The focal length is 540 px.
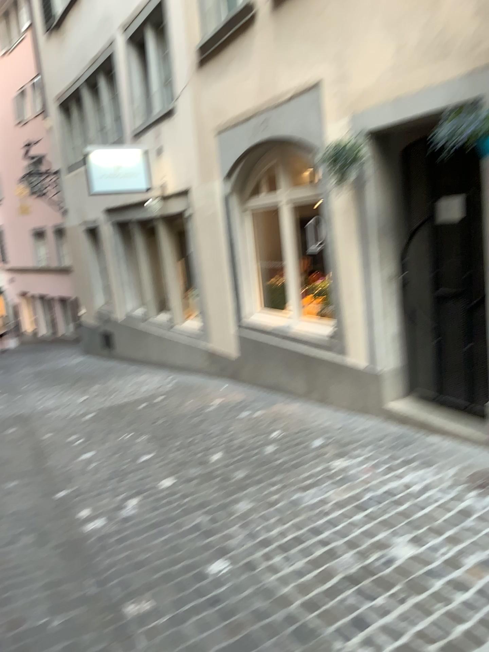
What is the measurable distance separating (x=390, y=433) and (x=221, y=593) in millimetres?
1875

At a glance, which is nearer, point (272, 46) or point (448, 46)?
point (448, 46)

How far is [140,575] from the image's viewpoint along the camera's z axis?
2645mm

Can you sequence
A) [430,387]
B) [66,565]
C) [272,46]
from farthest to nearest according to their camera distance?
[272,46] → [430,387] → [66,565]

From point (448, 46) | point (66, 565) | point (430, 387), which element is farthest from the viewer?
point (430, 387)

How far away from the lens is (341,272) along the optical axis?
14.5 ft

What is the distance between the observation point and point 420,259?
3947 mm

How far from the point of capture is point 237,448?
4.13 meters

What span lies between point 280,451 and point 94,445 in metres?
1.79

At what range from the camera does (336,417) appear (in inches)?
176

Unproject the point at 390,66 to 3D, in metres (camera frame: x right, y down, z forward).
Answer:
(0.94, -1.68, 3.53)

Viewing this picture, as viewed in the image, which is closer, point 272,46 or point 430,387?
point 430,387

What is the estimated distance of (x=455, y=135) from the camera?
3350mm

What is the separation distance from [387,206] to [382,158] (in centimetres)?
35

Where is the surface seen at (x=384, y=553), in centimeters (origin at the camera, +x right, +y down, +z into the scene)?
(64, 104, 247)

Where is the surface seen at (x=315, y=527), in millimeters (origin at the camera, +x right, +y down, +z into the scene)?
(363, 1049, 2793)

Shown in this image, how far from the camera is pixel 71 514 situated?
3.45 m

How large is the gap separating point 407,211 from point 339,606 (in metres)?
2.73

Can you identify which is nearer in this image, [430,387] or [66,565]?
[66,565]

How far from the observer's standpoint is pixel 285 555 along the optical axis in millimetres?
2594

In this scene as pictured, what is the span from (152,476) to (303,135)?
3016 mm

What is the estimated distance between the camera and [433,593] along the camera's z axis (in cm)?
216

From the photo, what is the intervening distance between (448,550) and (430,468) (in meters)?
0.82
